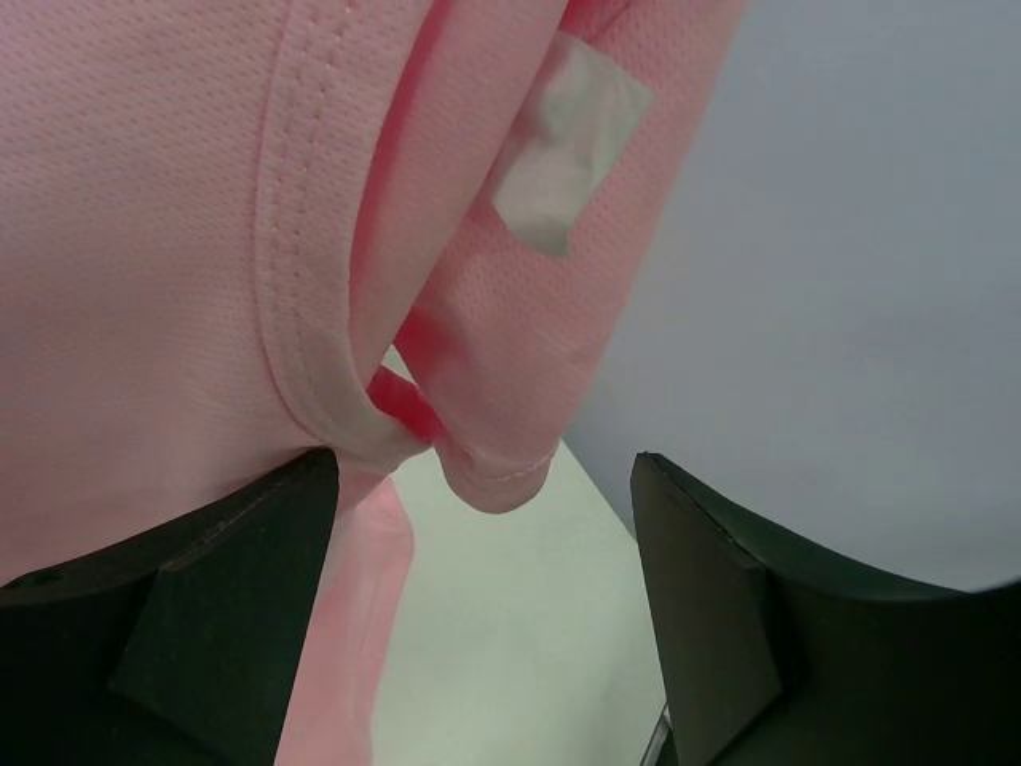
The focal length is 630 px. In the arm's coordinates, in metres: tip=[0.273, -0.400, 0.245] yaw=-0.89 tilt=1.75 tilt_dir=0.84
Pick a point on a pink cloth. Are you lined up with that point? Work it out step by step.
Pink cloth: at (243, 208)
Where the gripper would land if it went straight down: (125, 757)
Error right in the image ≈ -0.071 m (as if seen from straight overhead; perspective puts the point's pixel right of the landing spot)
Error up in the image ≈ -0.024 m (as if seen from straight overhead; perspective puts the point's pixel above the landing spot)
Image right, in the arm's axes = (cos(yaw), sin(yaw)) = (cos(-0.89), sin(-0.89)) = (0.629, -0.777)
Image up, in the arm's axes = (-sin(yaw), cos(yaw)) = (0.777, 0.629)
Move = error right * image right + error up * image up = -0.071 * (0.629, -0.777) + (-0.024) * (0.777, 0.629) = (-0.063, 0.040) m
Target = tip + move = (0.273, -0.400) + (-0.063, 0.040) = (0.210, -0.360) m
Length of the move = sqrt((-0.063)^2 + 0.040^2) = 0.075 m
Lined up (within 0.02 m)? 0.075 >= 0.02, so no
